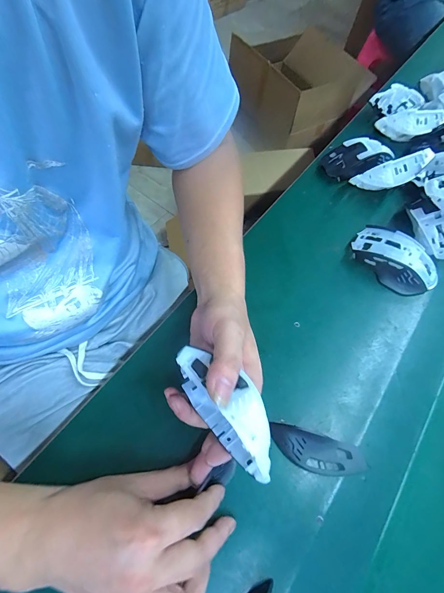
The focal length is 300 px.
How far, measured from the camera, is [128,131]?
262 millimetres

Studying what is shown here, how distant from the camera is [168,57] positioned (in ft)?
0.778

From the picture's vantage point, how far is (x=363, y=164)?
0.453m

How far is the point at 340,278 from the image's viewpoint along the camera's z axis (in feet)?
1.325

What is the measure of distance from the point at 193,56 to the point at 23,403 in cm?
41.8

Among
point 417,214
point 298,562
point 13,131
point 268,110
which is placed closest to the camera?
point 13,131

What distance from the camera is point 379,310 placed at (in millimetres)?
382

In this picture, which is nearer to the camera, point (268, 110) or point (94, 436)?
point (94, 436)

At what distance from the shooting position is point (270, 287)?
397 mm

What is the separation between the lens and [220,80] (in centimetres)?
31.5

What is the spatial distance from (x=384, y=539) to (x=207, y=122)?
0.449 metres

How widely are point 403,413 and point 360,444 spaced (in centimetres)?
6.5

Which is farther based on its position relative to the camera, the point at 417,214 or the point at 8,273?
the point at 417,214

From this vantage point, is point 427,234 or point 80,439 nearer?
point 80,439

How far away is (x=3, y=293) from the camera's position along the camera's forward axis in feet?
0.995

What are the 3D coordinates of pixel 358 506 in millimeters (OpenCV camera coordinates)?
(130, 200, 287)

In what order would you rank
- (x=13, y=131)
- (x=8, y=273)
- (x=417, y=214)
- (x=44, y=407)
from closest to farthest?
1. (x=13, y=131)
2. (x=8, y=273)
3. (x=44, y=407)
4. (x=417, y=214)

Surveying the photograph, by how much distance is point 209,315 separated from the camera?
0.870 ft

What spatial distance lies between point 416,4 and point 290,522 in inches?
66.42

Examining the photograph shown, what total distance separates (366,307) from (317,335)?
3.05 inches

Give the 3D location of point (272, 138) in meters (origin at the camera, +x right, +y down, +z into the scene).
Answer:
(0.214, -0.670, 1.261)

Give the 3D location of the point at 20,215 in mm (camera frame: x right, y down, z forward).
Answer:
(-158, -64, 233)

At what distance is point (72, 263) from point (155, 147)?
0.155 metres
